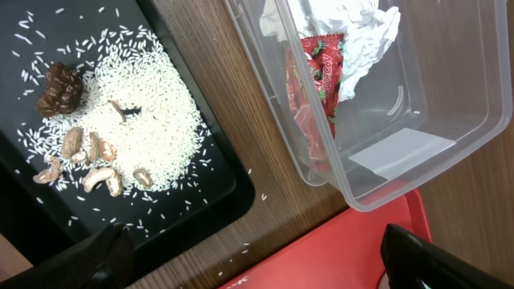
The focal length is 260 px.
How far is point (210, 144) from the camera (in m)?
0.267
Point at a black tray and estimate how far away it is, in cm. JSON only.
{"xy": [226, 185], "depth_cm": 28.1}
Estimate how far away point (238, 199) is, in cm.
28.2
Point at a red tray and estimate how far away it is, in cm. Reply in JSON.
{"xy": [332, 259], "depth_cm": 34.6}
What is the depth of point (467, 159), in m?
0.387
